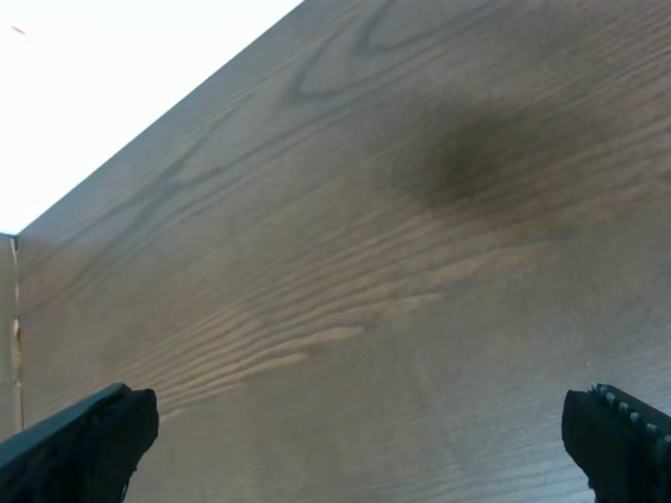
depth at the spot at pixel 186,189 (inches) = 20.7
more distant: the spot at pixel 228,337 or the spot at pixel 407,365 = spot at pixel 228,337
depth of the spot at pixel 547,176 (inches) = 12.7
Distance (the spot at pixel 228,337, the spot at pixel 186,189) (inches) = 7.2
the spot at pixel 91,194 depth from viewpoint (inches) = 24.5
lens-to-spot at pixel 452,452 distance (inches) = 12.7
